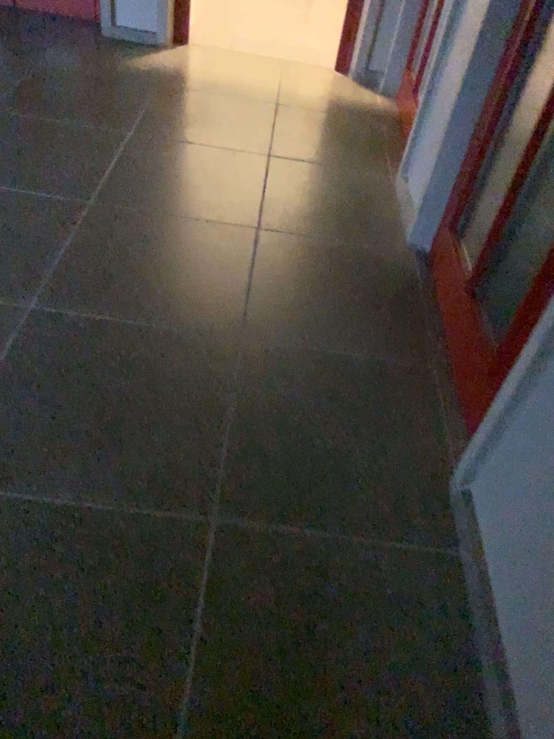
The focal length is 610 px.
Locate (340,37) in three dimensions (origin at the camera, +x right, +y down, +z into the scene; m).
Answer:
(0.47, -2.34, 4.42)

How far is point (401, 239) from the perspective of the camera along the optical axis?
262 centimetres

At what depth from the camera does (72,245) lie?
2.26 m

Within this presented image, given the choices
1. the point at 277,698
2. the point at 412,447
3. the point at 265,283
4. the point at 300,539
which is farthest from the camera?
the point at 265,283

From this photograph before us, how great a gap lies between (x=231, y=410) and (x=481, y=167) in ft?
4.07

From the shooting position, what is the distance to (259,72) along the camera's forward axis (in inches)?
157

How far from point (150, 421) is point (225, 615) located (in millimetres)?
574

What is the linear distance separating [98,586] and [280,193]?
6.41 ft

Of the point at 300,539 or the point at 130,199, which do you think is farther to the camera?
the point at 130,199

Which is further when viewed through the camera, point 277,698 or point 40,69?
point 40,69

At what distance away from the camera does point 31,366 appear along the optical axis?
69.7 inches

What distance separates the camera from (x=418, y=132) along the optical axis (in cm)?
273

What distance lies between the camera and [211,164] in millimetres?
2898

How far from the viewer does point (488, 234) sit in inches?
75.4

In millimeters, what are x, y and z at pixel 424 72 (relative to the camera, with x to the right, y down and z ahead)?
(664, -1296, 2740)

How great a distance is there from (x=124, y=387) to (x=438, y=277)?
46.5 inches

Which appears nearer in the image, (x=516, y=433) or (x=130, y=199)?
(x=516, y=433)

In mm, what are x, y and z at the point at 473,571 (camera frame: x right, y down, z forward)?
(471, 501, 1462)

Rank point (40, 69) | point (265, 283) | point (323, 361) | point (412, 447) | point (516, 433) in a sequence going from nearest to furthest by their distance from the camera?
point (516, 433) → point (412, 447) → point (323, 361) → point (265, 283) → point (40, 69)

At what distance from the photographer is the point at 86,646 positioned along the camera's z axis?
1234mm

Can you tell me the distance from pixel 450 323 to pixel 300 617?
114cm

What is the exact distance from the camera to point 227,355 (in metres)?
1.93

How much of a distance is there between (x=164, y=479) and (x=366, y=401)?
0.67 meters
